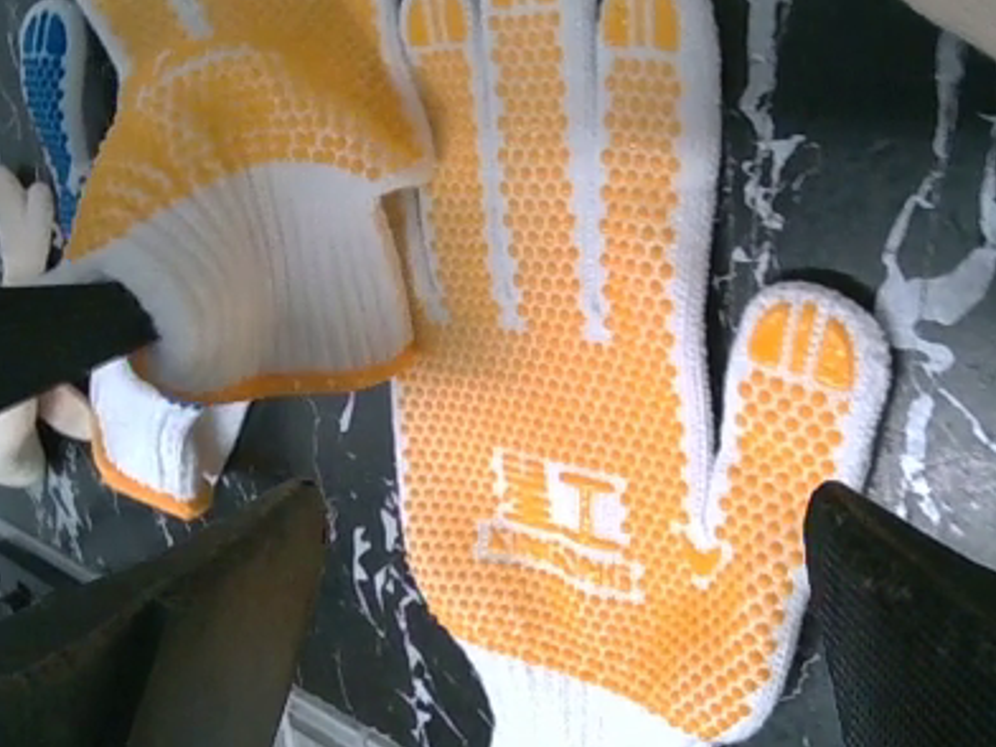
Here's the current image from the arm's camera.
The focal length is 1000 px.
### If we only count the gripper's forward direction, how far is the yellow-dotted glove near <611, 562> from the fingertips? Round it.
roughly 4 centimeters

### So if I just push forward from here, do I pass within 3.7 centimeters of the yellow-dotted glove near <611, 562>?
no

